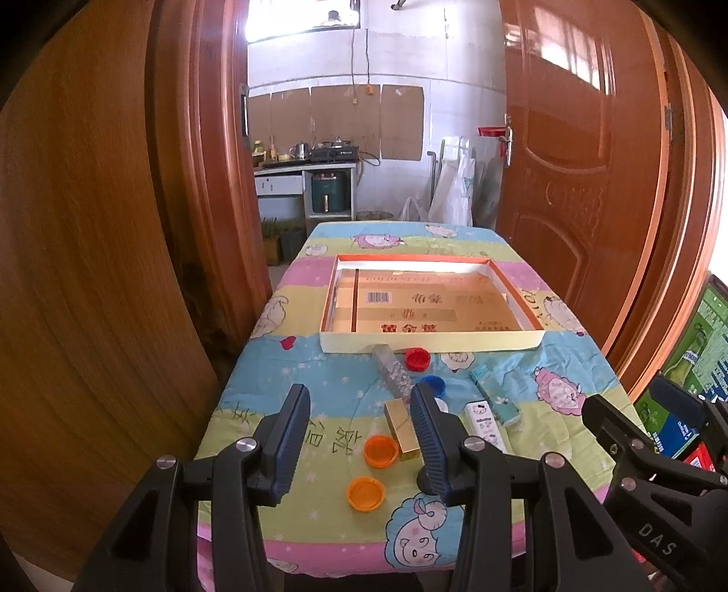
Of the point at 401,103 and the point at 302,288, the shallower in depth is the point at 302,288.
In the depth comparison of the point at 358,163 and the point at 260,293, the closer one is the point at 260,293.
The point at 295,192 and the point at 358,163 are 48.9cm apart.
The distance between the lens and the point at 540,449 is 21.7cm.
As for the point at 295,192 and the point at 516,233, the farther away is the point at 295,192.
